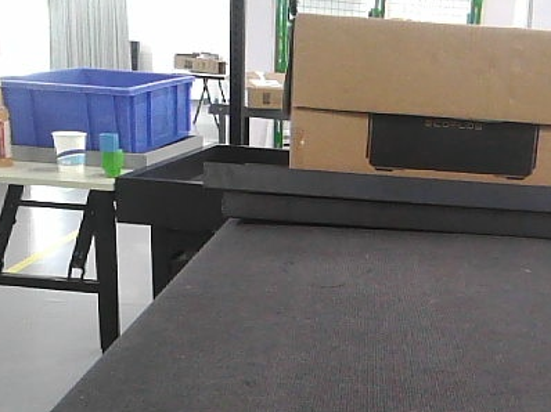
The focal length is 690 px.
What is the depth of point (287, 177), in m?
0.930
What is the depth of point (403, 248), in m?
0.875
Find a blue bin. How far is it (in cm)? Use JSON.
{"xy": [137, 105], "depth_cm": 145.8}
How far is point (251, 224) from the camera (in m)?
0.950
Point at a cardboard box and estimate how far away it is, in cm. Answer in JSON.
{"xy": [399, 98], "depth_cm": 93.3}
